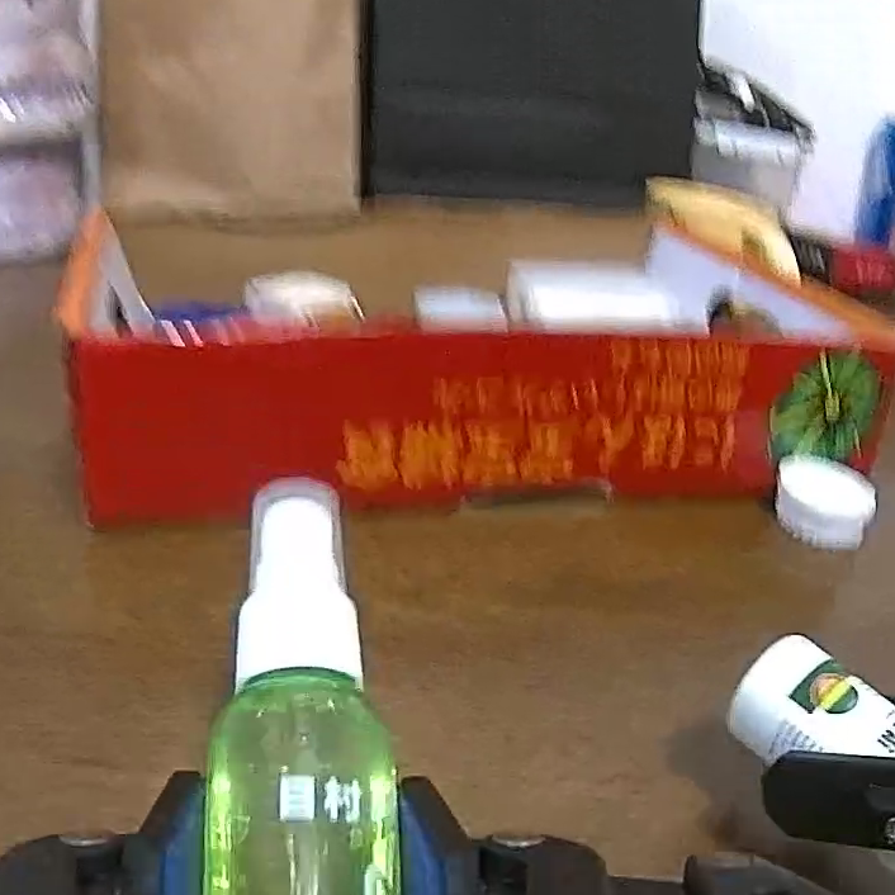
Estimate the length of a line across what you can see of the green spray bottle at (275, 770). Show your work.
Physical size ≈ 2.8 cm
Opposite edges: (206, 770), (396, 770)
Size in the image = 396 − 206 = 190 px
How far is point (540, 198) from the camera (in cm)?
65.9
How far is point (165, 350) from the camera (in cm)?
28.1
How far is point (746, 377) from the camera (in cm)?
31.7
